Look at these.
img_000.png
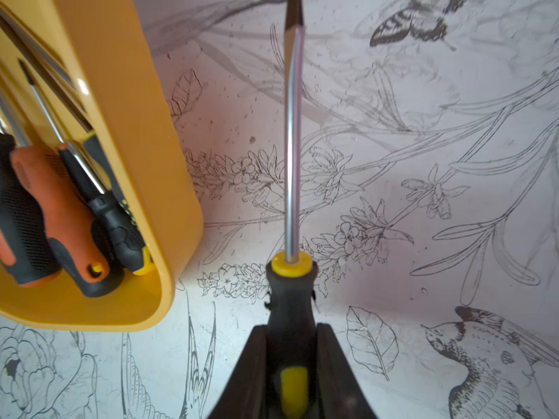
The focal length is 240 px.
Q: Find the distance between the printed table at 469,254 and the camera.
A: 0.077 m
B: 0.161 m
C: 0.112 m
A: B: 0.161 m
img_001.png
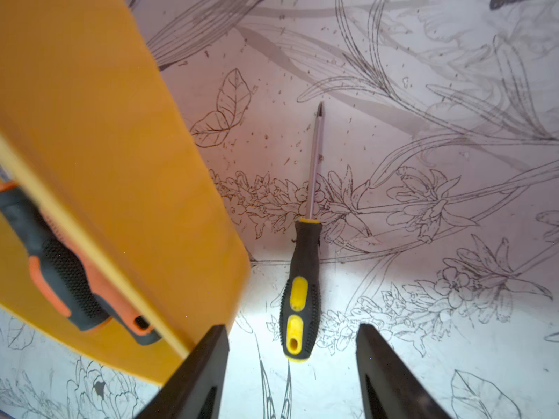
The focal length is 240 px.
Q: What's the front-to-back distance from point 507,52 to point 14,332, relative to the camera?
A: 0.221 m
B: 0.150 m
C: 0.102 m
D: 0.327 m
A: B: 0.150 m
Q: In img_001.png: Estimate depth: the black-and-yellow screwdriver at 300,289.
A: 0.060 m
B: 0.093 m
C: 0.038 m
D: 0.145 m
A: D: 0.145 m
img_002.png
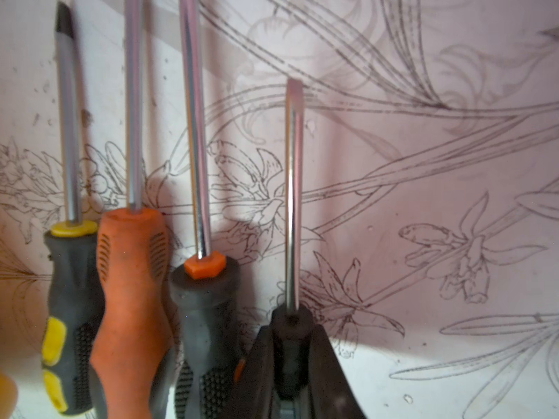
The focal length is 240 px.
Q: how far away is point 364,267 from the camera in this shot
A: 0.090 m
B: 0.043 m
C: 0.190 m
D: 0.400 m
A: A: 0.090 m
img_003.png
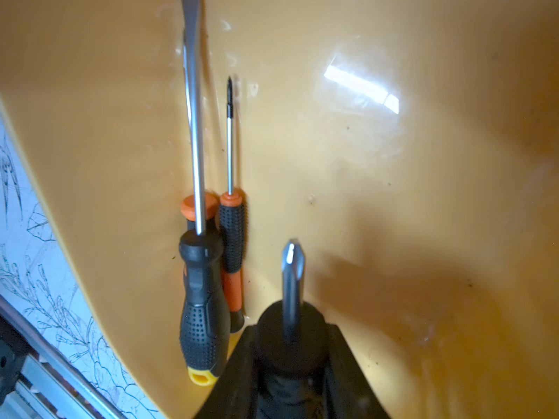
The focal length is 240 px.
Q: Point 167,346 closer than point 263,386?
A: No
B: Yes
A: A: No
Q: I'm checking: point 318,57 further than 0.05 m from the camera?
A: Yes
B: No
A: A: Yes
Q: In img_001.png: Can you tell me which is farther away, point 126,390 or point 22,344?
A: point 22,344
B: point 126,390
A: A: point 22,344
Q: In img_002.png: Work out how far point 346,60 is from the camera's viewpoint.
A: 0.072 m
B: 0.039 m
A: A: 0.072 m
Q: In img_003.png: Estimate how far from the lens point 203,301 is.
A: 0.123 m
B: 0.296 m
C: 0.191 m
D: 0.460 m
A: A: 0.123 m
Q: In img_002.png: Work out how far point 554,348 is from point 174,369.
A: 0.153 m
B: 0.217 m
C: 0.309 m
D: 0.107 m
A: A: 0.153 m
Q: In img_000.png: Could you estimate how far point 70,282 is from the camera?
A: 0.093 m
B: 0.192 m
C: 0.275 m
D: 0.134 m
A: B: 0.192 m
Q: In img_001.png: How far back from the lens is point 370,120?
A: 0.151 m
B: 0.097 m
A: A: 0.151 m
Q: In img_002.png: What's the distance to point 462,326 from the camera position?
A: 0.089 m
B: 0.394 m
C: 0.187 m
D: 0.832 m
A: A: 0.089 m
